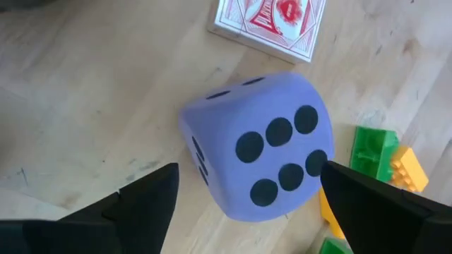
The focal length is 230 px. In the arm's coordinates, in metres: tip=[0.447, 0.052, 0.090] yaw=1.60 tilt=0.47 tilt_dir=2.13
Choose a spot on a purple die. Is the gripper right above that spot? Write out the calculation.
Purple die: pixel (258, 166)
Going straight down, the gripper lands at: (238, 163)
Error right in the picture ≈ 0.012 m
Error up in the picture ≈ -0.002 m
Picture right, in the arm's axes = (cos(yaw), sin(yaw)) = (cos(1.60), sin(1.60)) = (-0.029, 1.000)
Picture up, in the arm's axes = (-sin(yaw), cos(yaw)) = (-1.000, -0.029)
Move = error right * picture right + error up * picture up = 0.012 * (-0.029, 1.000) + (-0.002) * (-1.000, -0.029) = (0.002, 0.012) m
Goal = tip + move = (0.447, 0.052) + (0.002, 0.012) = (0.449, 0.064) m
Distance to move = sqrt(0.002^2 + 0.012^2) = 0.012 m
Lined up (within 0.02 m)? 0.012 < 0.02, so yes
